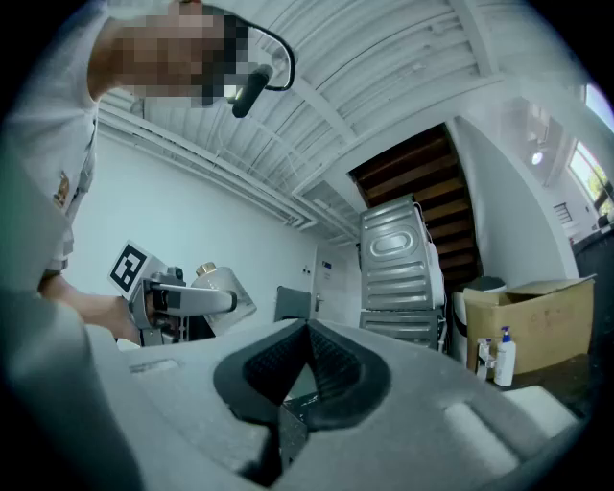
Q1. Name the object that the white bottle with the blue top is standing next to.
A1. a cardboard box

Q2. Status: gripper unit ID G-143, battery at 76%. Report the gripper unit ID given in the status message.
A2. G-143

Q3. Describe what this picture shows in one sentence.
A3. A fisheye view past a gripper's dark jaws shows a person with a blurred face holding a device with a square black-and-white marker, in a white room with a ribbed ceiling, stacked silver cases and a cardboard box.

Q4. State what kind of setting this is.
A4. an indoor room with white walls

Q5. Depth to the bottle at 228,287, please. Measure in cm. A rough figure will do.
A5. ~16cm

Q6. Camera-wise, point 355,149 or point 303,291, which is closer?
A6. point 355,149

